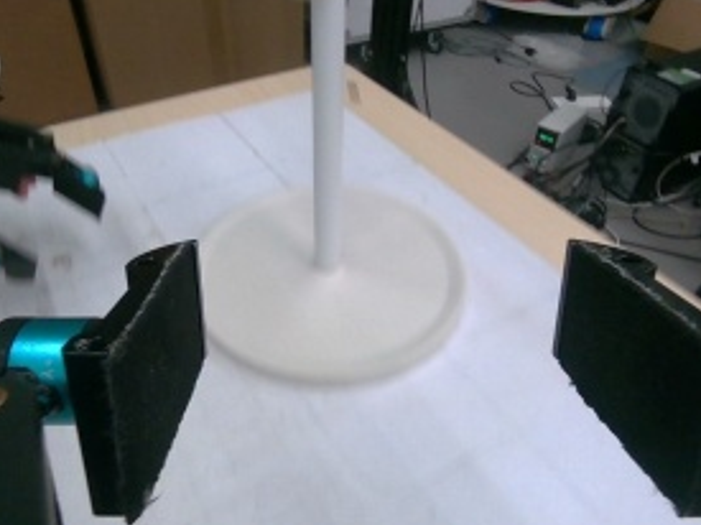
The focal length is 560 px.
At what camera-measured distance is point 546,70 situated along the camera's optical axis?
2271mm

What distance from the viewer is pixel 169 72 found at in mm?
1850

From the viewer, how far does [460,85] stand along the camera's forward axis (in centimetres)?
214.4

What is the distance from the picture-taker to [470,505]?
29.8cm

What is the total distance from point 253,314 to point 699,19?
2.423 m

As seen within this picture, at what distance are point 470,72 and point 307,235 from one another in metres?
2.008

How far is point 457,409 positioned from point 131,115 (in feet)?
1.675

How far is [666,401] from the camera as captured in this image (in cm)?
8.0

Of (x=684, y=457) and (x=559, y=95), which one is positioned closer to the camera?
(x=684, y=457)

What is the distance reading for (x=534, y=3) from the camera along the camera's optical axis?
2.491m

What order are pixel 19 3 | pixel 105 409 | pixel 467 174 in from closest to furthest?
pixel 105 409 → pixel 467 174 → pixel 19 3

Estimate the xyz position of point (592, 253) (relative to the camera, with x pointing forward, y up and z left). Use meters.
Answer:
(0.098, 0.002, -0.042)

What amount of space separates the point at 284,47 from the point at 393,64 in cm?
85.8

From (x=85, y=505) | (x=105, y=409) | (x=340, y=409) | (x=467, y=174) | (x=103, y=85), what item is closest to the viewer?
(x=105, y=409)

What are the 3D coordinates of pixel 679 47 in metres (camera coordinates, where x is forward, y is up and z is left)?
(2.193, 0.838, -1.275)

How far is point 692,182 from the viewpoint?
1578mm

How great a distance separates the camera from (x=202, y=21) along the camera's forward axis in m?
1.815

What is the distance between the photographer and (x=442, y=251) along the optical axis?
1.430 ft

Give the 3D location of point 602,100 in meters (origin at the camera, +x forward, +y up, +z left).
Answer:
(2.019, 0.581, -0.903)

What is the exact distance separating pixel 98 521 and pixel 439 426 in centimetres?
19.5

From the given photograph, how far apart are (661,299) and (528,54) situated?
257.0cm

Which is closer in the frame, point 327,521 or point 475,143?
point 327,521

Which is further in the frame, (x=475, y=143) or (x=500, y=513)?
(x=475, y=143)
